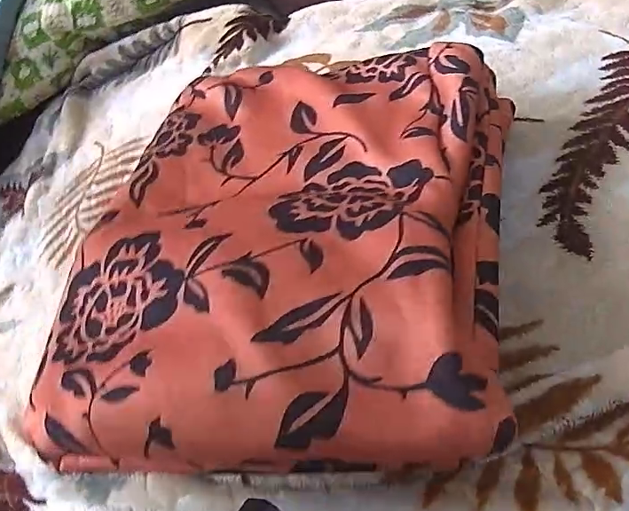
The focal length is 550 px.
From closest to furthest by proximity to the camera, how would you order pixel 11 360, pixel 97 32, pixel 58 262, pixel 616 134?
pixel 616 134 < pixel 11 360 < pixel 58 262 < pixel 97 32

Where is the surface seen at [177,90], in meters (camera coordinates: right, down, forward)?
(-0.146, -0.168, 0.531)

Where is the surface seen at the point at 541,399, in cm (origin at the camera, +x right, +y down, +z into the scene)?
(8.8, 5.6, 19.5)

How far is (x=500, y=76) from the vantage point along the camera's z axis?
37.7 cm

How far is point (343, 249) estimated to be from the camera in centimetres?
22.2

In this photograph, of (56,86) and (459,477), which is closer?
(459,477)

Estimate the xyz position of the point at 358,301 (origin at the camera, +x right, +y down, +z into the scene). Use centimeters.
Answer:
(1.6, 1.6, 19.6)

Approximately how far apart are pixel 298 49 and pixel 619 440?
449 mm

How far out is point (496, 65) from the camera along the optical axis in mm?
388

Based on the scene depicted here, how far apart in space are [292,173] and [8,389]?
0.250 m

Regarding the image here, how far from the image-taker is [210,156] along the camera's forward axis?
0.330m

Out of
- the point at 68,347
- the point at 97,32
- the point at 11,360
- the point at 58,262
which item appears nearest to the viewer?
the point at 68,347

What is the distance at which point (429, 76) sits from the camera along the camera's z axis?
29.0 cm

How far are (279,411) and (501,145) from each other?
0.177m

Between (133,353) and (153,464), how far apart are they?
1.83 inches

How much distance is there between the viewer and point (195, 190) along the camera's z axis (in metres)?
0.315

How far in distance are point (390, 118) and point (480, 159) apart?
5.6 centimetres

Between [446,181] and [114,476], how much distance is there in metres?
0.213

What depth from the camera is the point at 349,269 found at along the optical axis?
211 mm

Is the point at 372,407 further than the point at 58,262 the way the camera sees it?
No

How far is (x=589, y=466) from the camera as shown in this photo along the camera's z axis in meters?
0.179

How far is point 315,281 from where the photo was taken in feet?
0.694

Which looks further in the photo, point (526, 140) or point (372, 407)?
point (526, 140)
